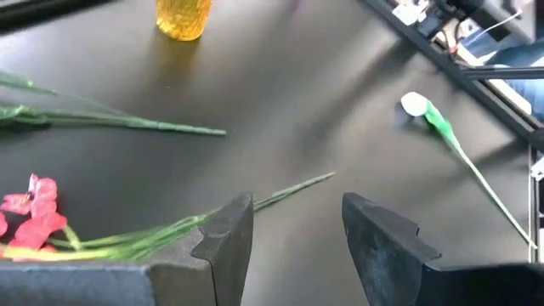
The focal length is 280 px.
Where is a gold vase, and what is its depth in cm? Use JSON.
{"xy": [182, 14], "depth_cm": 33.7}
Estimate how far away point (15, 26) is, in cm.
29.0
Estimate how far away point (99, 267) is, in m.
0.035
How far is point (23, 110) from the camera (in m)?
0.243
